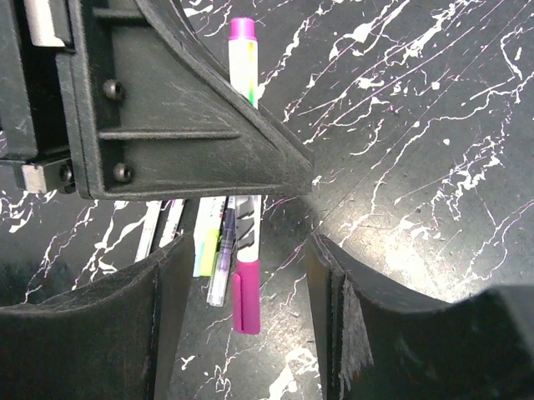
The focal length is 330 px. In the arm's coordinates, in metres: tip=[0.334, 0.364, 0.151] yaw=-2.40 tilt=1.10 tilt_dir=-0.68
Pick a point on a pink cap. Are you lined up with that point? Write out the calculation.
Pink cap: at (242, 25)
Spot straight below the gripper: (249, 240)
Offset right in the image ≈ 0.009 m (as if seen from straight overhead; perspective puts the point's pixel left of the landing spot)
Offset up in the image ≈ 0.074 m
Image right, in the arm's axes = (cos(yaw), sin(yaw)) = (cos(-2.40), sin(-2.40)) = (-0.737, -0.675)
Image up, in the arm's axes = (-sin(yaw), cos(yaw)) = (0.675, -0.737)
Move = offset right × image right + offset up × image up = 0.009 × (-0.737, -0.675) + 0.074 × (0.675, -0.737) = (0.043, -0.061) m
Target = tip + move = (0.334, 0.364) + (0.043, -0.061) = (0.377, 0.303) m
Distance to move = √(0.043² + (-0.061)²) = 0.075 m
Lined up (within 0.02 m)? 0.075 ≥ 0.02, so no
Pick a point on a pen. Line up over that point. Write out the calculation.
Pen: at (242, 43)
Spot straight below the gripper: (249, 240)
Offset right in the image ≈ 0.009 m (as if seen from straight overhead; perspective puts the point's pixel left of the landing spot)
Offset up in the image ≈ 0.068 m
Image right, in the arm's axes = (cos(yaw), sin(yaw)) = (cos(-2.40), sin(-2.40)) = (-0.737, -0.675)
Image up, in the arm's axes = (-sin(yaw), cos(yaw)) = (0.675, -0.737)
Move = offset right × image right + offset up × image up = 0.009 × (-0.737, -0.675) + 0.068 × (0.675, -0.737) = (0.039, -0.056) m
Target = tip + move = (0.334, 0.364) + (0.039, -0.056) = (0.373, 0.308) m
Distance to move = √(0.039² + (-0.056)²) = 0.068 m
Lined up to begin with (within 0.02 m)? 0.068 ≥ 0.02, so no
